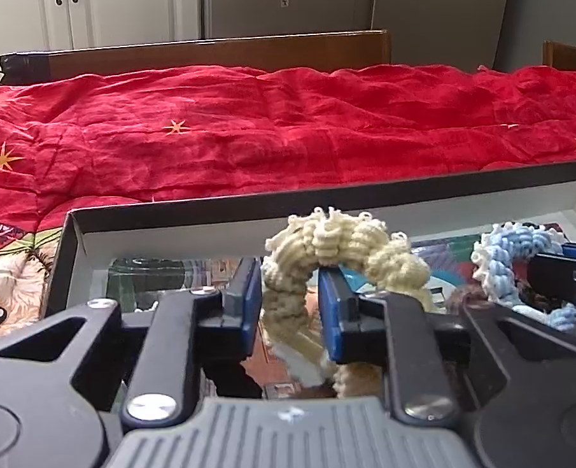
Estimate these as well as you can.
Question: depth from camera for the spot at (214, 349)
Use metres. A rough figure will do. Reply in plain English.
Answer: The spot at (214, 349) sits 0.10 m from the camera.

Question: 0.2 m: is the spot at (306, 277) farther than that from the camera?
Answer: no

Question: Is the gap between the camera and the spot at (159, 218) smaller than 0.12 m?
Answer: no

